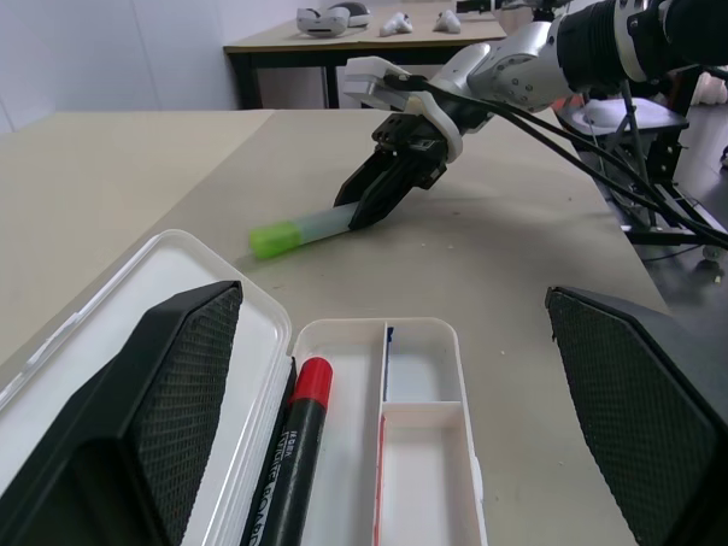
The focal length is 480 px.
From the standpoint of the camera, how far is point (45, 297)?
338 mm

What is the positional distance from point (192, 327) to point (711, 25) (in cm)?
30.1

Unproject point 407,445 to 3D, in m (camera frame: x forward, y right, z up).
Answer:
(0.212, 0.020, -0.077)

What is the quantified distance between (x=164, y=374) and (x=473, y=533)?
14.9 centimetres

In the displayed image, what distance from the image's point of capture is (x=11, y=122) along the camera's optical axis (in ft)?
2.280

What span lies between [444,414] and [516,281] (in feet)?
0.423

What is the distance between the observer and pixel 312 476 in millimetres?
193

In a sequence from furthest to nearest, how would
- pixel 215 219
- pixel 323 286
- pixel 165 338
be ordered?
pixel 215 219 → pixel 323 286 → pixel 165 338

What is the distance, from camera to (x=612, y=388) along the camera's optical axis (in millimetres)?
77

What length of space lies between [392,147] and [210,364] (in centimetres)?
30.0

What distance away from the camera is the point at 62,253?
38.9cm

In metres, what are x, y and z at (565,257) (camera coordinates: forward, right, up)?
(0.333, 0.142, 0.011)

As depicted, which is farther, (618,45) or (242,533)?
(618,45)

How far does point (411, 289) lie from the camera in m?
0.309

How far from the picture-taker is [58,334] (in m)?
0.160

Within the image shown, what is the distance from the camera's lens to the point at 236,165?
0.518 m

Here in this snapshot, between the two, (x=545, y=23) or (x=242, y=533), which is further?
(x=545, y=23)

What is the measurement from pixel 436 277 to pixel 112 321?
20.0 centimetres

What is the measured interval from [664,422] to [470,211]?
0.343 meters

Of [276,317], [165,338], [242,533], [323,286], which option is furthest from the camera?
[323,286]

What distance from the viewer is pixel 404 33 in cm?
121.7

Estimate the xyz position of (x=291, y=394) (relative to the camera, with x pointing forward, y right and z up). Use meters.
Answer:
(0.224, -0.034, -0.057)

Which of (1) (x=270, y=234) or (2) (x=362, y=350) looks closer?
(2) (x=362, y=350)
